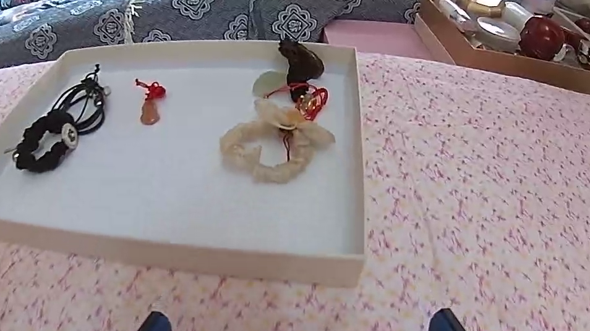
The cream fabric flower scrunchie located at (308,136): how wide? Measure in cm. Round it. 6 centimetres
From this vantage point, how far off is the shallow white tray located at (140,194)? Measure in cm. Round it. 27 centimetres
